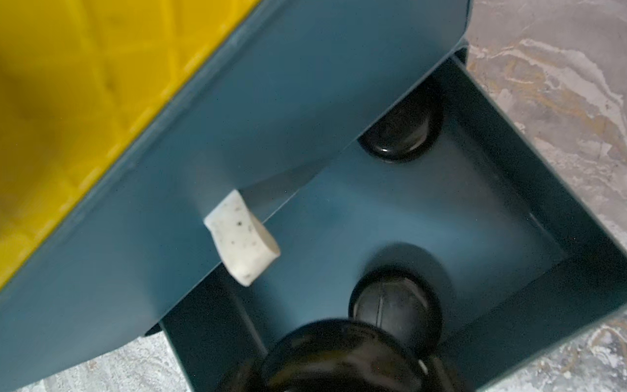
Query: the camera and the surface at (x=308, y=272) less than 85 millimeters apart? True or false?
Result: false
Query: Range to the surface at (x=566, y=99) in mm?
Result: Looks like 161 millimeters.
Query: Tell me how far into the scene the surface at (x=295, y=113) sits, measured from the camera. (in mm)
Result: About 83 millimeters from the camera.
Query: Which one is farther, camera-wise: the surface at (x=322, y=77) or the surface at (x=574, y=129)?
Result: That's the surface at (x=574, y=129).
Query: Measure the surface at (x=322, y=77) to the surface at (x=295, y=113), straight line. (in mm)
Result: Looks like 11 millimeters.
